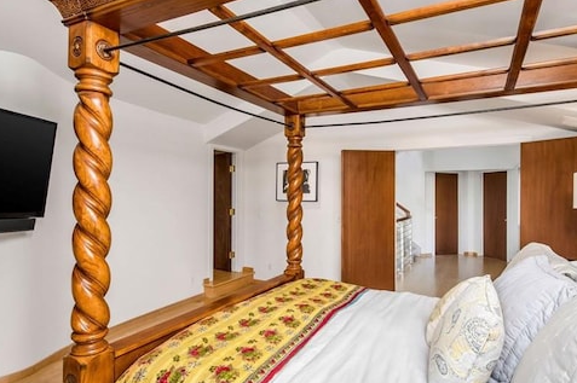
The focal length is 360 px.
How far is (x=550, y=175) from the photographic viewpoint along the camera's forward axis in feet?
12.8

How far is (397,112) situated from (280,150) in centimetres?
173

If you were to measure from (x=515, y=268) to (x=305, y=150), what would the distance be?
12.6 feet

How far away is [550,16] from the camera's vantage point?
214 centimetres

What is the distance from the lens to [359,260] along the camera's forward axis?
4.84 m

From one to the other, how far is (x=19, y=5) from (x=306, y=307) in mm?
2473

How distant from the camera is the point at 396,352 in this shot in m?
1.47

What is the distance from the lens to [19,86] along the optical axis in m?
2.80

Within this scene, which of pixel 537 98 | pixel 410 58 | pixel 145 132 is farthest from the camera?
pixel 145 132

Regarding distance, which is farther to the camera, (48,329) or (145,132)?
(145,132)

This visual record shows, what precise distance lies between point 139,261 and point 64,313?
2.86 feet

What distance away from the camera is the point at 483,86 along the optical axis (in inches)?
85.5

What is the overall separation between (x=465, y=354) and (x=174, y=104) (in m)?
3.75

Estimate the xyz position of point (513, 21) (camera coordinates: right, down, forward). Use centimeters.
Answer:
(144, -109, 231)

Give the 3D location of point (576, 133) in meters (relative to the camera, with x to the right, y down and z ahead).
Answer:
(3.22, -0.65, 4.02)

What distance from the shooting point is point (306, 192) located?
5.21 metres

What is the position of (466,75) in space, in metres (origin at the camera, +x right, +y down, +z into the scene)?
(1.07, -0.70, 2.17)

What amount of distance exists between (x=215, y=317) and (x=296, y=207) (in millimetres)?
1251

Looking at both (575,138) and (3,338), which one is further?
(575,138)

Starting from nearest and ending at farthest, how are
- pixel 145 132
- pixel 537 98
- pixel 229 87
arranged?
pixel 229 87
pixel 537 98
pixel 145 132

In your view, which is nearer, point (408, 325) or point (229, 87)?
point (408, 325)

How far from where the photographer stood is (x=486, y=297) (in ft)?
4.16

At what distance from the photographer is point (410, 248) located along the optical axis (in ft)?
23.2
